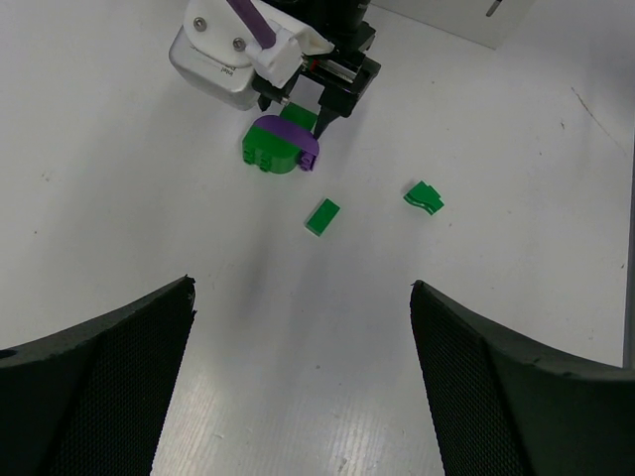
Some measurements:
| distance camera to point (x=76, y=387) | 7.7 cm |
| foreground pick, point (x=91, y=221) vs point (x=536, y=264) | Point (x=91, y=221) |
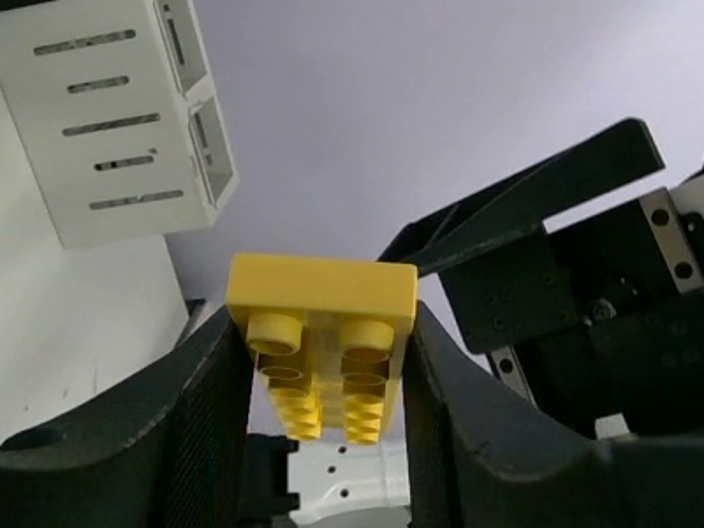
| distance camera to point (x=544, y=173) | 23.6 cm |
| foreground pick, point (x=490, y=317) vs point (x=421, y=432) | Point (x=421, y=432) |
